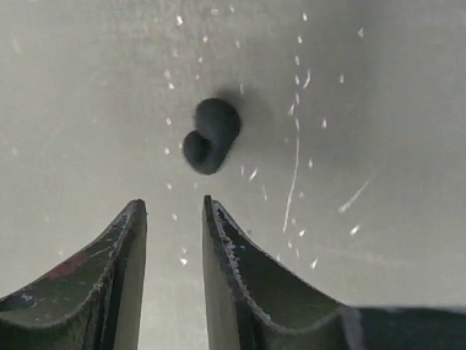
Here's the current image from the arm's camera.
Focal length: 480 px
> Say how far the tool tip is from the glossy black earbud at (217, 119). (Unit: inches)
1.4
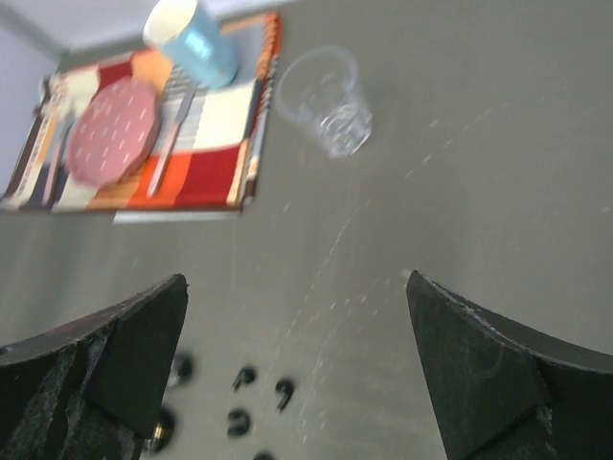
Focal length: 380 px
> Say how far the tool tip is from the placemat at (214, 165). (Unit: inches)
15.3
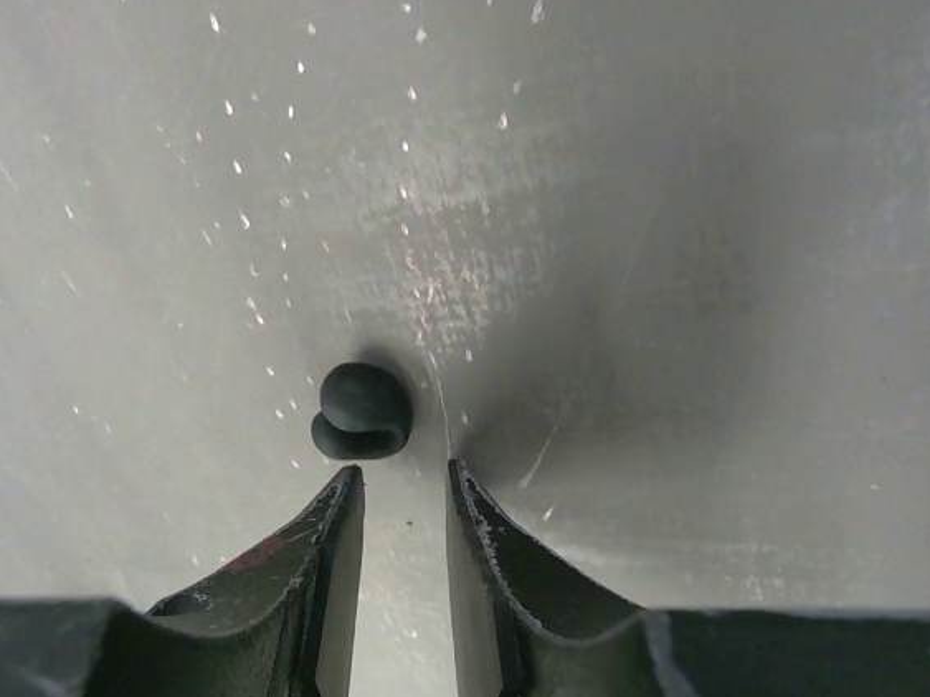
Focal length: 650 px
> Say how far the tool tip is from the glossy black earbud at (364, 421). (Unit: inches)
0.7
